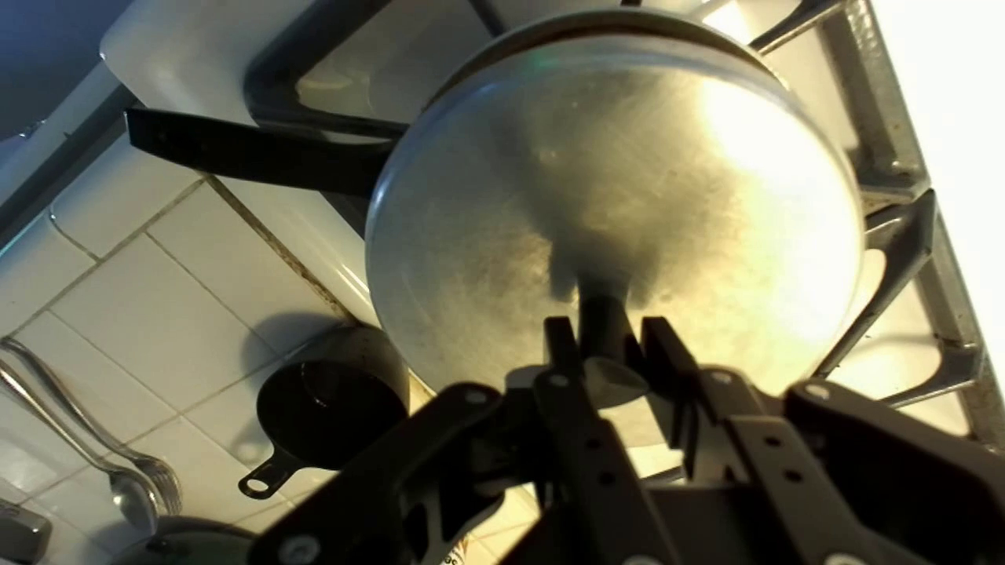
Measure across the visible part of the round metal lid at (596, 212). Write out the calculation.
True size: about 13.8 cm
Edges: (370, 210), (861, 216)
Size in the image = sqrt((861 - 370)^2 + (216 - 210)^2) = 491 px
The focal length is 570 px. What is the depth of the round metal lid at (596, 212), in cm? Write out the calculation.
Depth = focal length * true size / size in the image = 570 * 13.8 / 491 = 16.0 cm
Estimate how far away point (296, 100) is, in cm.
28.4
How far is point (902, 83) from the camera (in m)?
0.256
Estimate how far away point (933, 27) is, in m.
0.243
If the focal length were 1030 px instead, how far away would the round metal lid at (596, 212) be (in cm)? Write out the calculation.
Depth = focal length * true size / size in the image = 1030 * 13.8 / 491 = 28.9 cm
